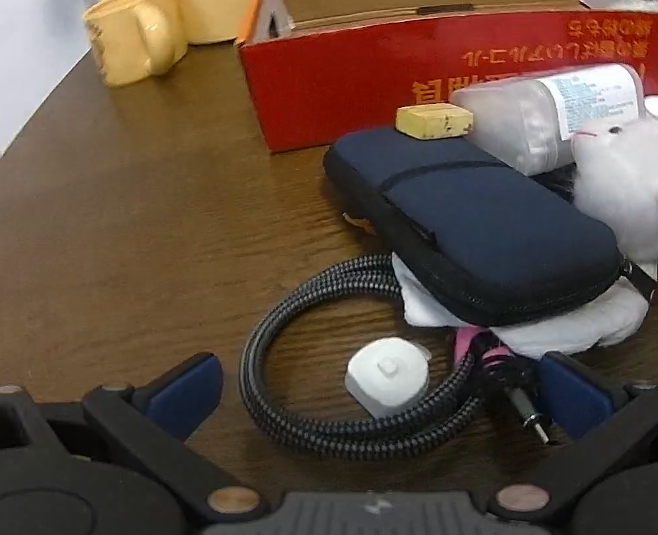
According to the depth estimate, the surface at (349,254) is 22.0 centimetres from the camera.
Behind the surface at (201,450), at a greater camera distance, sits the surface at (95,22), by 21.6 centimetres.
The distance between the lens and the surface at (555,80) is 18.9 centimetres.
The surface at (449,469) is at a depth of 14.5 centimetres.
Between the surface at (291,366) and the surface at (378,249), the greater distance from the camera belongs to the surface at (378,249).
